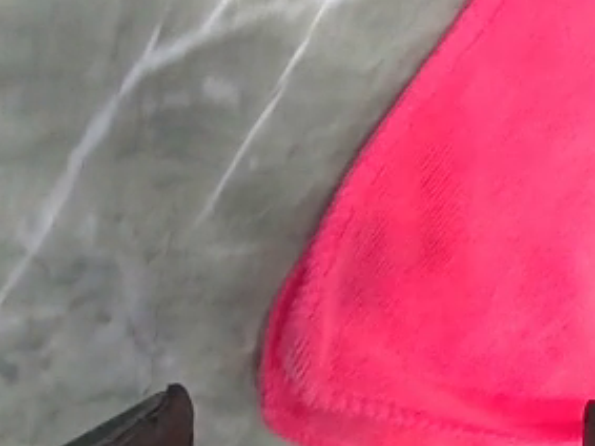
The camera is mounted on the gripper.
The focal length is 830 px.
depth to point 352,144	8.2 inches
point 133,362–point 297,350 distance	1.6 inches
Distance (point 299,57, point 352,144)	1.0 inches
point 299,57 range from camera	7.8 inches
camera depth of point 297,350	8.5 inches
Euclidean point 181,297–point 55,245	1.2 inches
measured depth of point 133,362	8.0 inches
